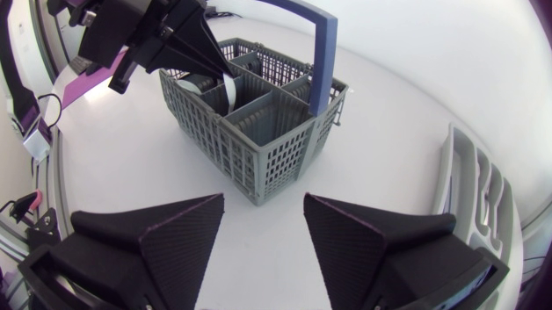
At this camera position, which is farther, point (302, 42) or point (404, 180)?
point (302, 42)

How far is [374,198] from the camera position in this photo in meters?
0.262

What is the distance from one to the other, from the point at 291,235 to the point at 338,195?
8.8 centimetres

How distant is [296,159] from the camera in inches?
8.59

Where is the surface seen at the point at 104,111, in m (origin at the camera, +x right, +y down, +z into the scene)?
(-0.405, -0.098, 0.335)

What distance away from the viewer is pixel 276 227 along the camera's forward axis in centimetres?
22.9

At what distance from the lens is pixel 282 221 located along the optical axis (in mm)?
235

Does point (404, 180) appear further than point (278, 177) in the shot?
Yes

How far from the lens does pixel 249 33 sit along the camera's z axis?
0.643 m

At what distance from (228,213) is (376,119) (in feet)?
1.101

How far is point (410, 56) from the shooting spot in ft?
1.571

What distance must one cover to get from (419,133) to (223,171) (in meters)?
0.416

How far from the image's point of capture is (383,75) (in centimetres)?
51.9

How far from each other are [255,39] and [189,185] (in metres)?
0.569

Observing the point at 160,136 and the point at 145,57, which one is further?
the point at 160,136

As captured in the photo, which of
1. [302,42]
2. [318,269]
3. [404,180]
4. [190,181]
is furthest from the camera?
[302,42]

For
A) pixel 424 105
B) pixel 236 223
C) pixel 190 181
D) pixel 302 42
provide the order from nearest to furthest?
pixel 236 223 < pixel 190 181 < pixel 424 105 < pixel 302 42

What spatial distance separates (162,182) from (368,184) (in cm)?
30.1

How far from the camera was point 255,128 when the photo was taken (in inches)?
8.53

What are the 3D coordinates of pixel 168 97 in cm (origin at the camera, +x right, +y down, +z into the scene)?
(-15.6, -8.3, 25.2)

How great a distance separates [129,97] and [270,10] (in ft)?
2.279

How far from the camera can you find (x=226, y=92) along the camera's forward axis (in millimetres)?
224

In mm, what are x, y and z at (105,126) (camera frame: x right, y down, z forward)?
(-362, -56, 306)
